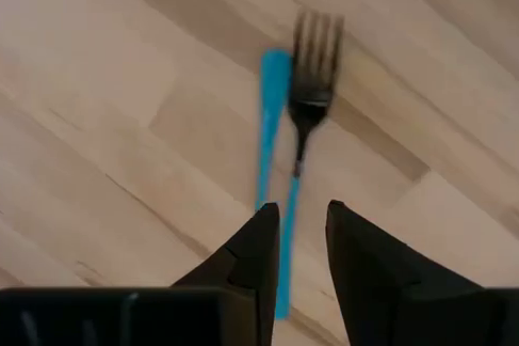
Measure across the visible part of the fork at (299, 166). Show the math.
True size ≈ 19.5 cm
Edge pixels: (278, 318), (320, 15)
Size in the image = √((320 − 278)² + (318 − 15)²) = 306 px
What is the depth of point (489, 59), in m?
0.175
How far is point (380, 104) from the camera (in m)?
0.190
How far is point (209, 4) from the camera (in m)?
0.193
